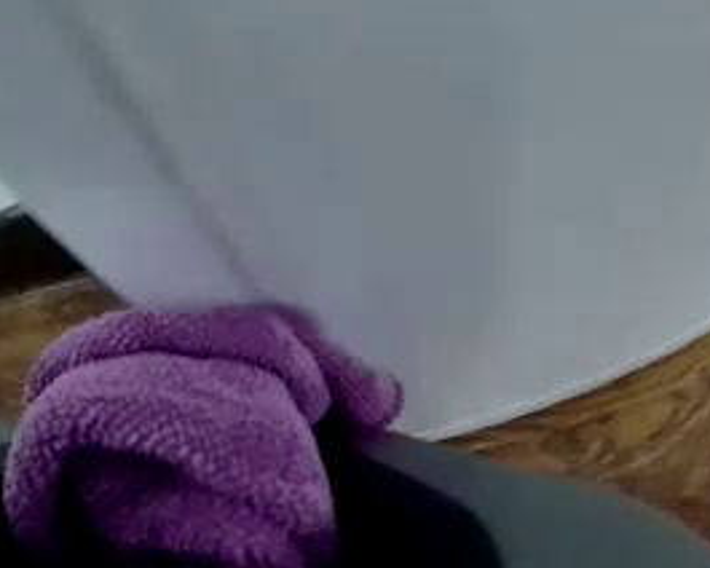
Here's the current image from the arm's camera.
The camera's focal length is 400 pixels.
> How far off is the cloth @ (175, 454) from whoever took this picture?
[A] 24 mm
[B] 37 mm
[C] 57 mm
[C]
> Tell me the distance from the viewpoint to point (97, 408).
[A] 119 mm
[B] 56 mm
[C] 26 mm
[B]
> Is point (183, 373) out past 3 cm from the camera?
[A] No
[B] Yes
[B]
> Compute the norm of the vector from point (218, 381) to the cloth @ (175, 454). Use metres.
0.017 m
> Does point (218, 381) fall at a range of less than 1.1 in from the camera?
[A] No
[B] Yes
[A]
